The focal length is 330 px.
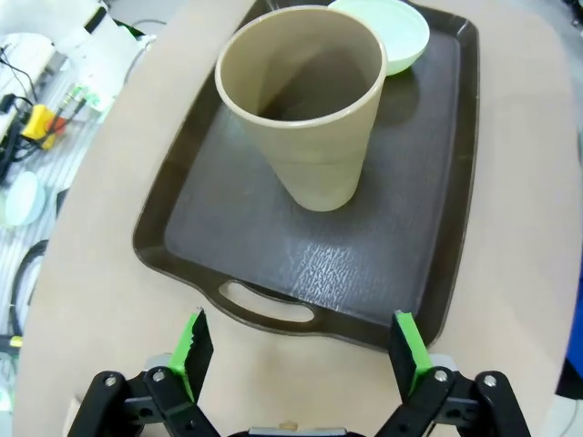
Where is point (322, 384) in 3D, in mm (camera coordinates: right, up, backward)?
(23, -135, -258)

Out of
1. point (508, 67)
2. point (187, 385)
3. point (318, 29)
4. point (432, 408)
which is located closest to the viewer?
point (432, 408)

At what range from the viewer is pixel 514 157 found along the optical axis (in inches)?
11.26

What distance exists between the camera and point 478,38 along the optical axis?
0.30 meters

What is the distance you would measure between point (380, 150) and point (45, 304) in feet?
1.41

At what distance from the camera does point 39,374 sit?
0.30 meters

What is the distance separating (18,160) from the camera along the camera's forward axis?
1.825 ft

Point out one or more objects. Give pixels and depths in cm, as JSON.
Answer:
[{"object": "tray", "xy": [364, 246], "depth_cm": 28.2}, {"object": "cup", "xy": [301, 108], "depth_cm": 24.8}, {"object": "bowl", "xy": [388, 32], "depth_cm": 31.3}]

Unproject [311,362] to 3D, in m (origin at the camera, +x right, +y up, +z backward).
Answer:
(0.014, -0.116, -0.264)

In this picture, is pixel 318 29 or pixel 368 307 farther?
pixel 368 307

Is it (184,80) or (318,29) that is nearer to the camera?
(318,29)

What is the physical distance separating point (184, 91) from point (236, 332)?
11.39 inches

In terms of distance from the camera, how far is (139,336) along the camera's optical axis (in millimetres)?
293

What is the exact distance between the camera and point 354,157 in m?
0.20

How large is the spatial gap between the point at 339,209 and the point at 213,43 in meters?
0.29

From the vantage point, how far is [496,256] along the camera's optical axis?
0.866ft

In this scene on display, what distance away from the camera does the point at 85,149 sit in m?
0.56

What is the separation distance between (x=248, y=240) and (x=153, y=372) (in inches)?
8.21
